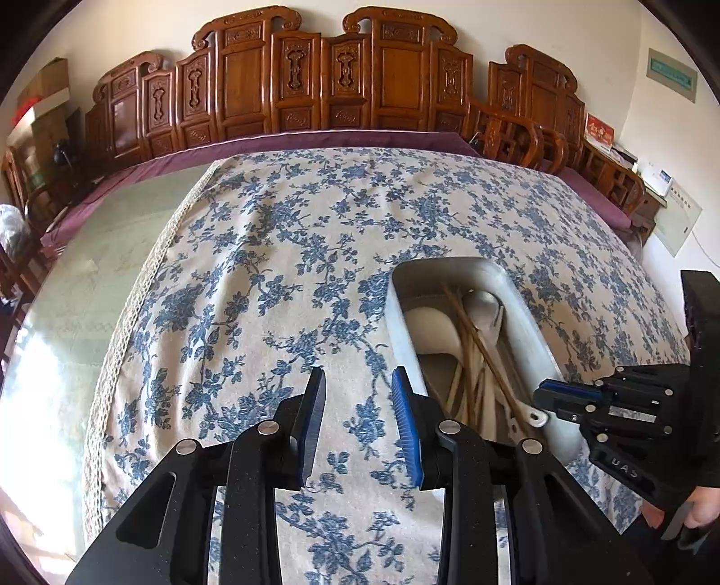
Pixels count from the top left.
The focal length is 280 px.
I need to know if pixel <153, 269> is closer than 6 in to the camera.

no

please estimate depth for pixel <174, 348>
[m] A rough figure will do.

approx. 0.24 m

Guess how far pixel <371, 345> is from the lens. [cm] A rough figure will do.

approx. 25 cm

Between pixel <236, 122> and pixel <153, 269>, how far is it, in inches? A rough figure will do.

approx. 42 in

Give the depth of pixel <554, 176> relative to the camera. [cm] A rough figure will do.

approx. 64 cm

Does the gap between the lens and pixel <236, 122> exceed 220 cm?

no

